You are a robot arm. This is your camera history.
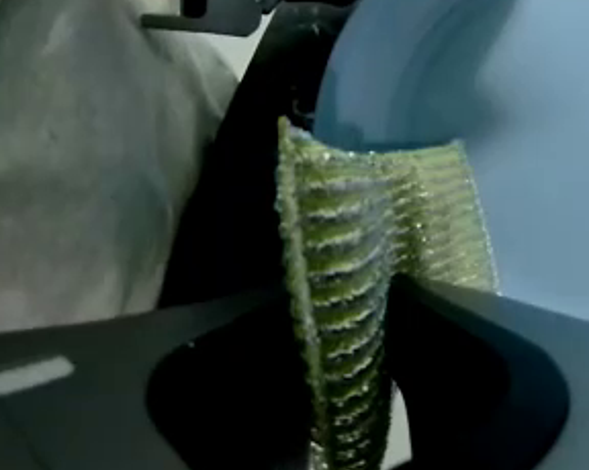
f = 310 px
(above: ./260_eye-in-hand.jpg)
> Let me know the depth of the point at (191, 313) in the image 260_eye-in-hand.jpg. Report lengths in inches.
Around 3.2 inches
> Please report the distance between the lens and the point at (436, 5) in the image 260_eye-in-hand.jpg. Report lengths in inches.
Around 4.6 inches
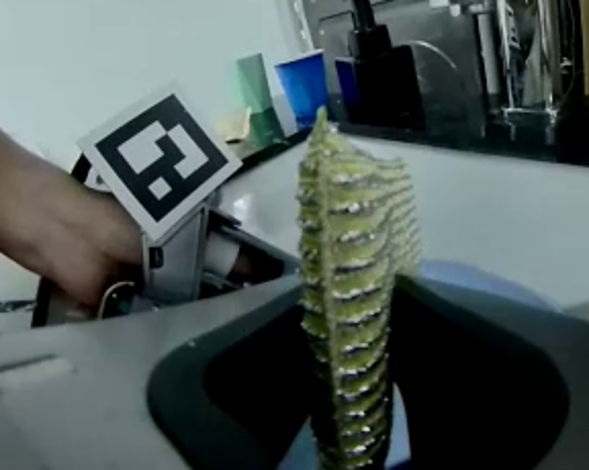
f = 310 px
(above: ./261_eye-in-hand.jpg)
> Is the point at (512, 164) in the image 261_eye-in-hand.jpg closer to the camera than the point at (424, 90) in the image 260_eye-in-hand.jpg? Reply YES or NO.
NO
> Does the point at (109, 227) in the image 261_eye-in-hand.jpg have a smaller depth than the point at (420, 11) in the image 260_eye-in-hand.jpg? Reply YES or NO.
NO
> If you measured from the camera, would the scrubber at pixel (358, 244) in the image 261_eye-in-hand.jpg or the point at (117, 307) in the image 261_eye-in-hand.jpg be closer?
The scrubber at pixel (358, 244) in the image 261_eye-in-hand.jpg
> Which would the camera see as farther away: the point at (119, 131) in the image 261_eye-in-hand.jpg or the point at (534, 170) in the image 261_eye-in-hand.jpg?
The point at (534, 170) in the image 261_eye-in-hand.jpg
